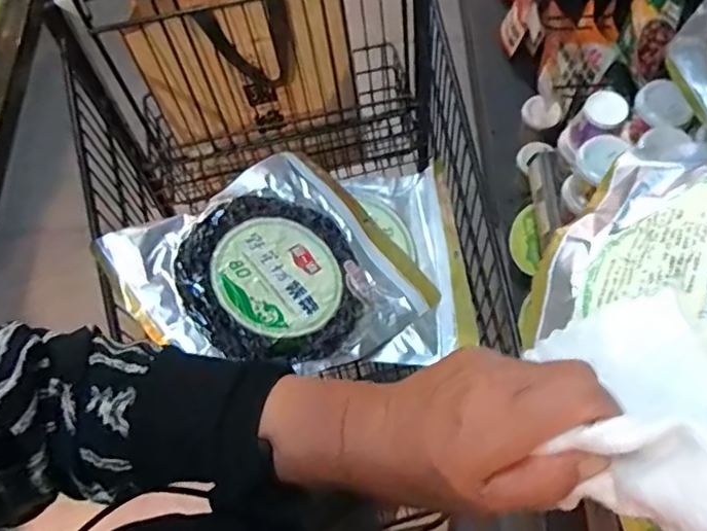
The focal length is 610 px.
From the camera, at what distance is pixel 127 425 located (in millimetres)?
341

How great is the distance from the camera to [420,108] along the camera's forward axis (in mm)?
939

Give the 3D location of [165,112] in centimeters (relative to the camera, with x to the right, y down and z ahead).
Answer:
(-27.3, -22.3, 90.5)

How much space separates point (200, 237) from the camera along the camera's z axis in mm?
663

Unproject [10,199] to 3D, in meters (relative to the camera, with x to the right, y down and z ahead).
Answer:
(-0.926, -0.180, 1.704)

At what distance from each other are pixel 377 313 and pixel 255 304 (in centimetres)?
15.0

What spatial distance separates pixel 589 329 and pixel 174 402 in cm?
23.5

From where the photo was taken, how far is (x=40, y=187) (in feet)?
5.615

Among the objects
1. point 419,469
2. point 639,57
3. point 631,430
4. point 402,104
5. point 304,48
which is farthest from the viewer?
point 639,57

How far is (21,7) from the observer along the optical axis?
71.53 inches

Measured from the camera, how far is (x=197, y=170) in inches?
36.41

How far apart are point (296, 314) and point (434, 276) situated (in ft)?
0.659

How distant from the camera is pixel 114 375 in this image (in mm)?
351

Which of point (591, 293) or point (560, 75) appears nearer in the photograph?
point (591, 293)

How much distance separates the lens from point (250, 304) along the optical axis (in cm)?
64.1

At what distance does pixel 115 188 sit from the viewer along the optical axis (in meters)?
0.746

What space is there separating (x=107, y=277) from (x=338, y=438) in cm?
38.1

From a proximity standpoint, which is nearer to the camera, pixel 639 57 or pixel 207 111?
pixel 207 111

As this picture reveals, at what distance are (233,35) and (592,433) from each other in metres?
0.715

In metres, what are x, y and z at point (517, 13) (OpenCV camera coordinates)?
(0.415, -0.637, 1.510)

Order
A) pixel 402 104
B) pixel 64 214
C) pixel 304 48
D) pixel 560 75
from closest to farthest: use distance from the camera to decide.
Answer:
pixel 304 48 < pixel 402 104 < pixel 560 75 < pixel 64 214

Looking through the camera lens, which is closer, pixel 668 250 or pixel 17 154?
pixel 668 250

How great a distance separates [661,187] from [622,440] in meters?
0.196
